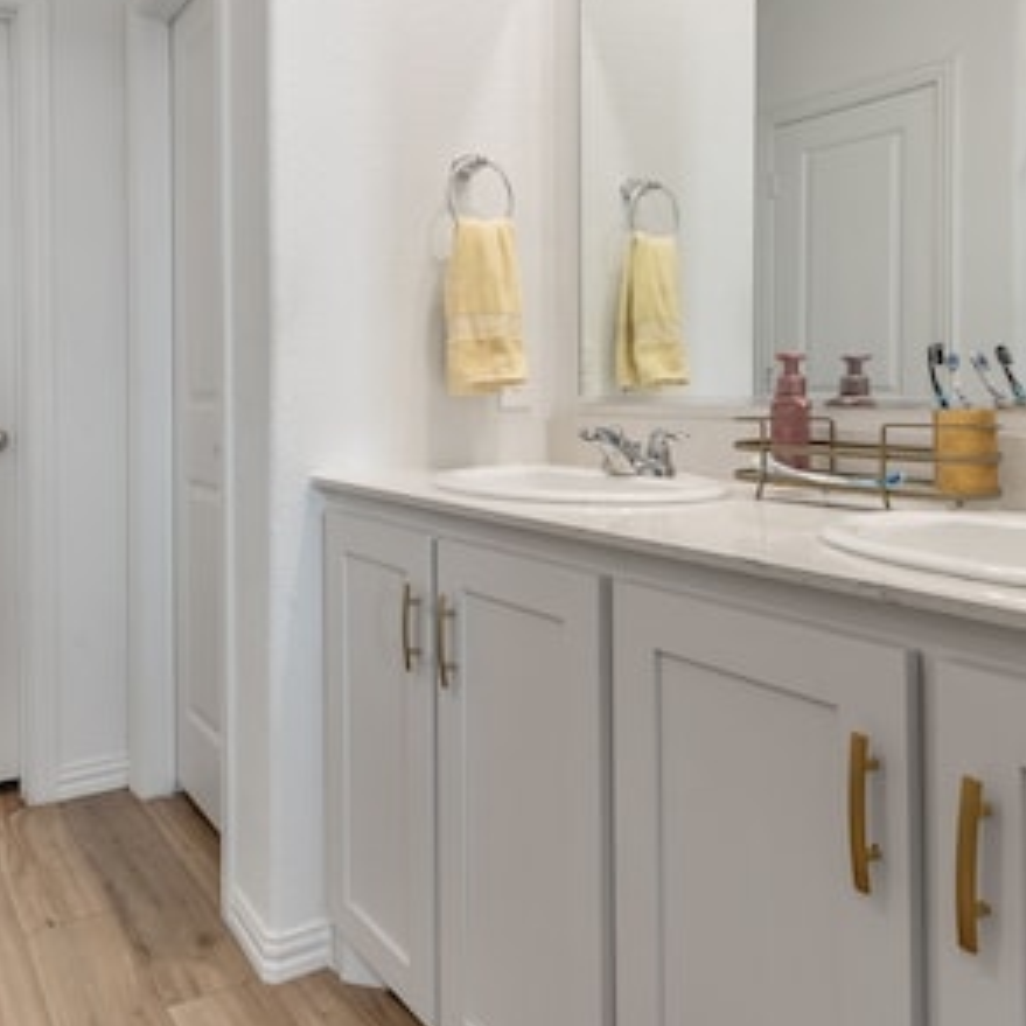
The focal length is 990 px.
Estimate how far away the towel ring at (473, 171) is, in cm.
191.1
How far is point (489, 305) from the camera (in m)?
1.81
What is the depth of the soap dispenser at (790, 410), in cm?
149.2
